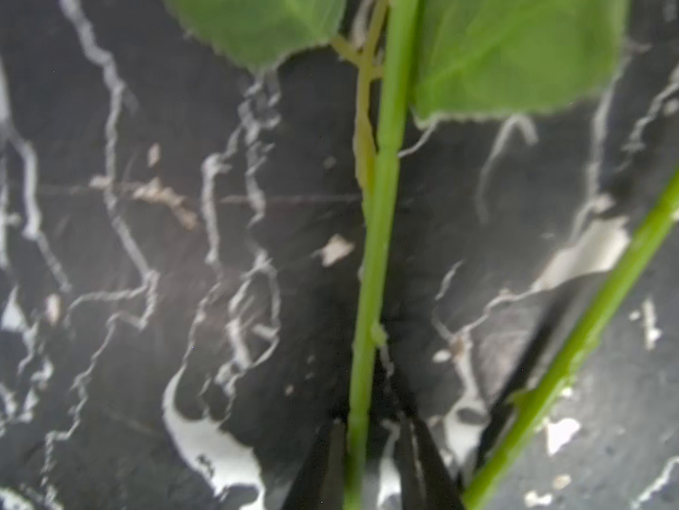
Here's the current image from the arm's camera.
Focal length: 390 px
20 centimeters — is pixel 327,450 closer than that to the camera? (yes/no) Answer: Yes
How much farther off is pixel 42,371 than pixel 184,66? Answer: 2.4 centimeters
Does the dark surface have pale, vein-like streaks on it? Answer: Yes, pale jagged streaks run across the dark surface.
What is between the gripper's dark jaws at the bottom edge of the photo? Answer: The lower part of a green stem is between the jaws.
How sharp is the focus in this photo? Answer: Soft and slightly blurry
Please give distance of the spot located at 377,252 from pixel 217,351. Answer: 4.1 centimeters
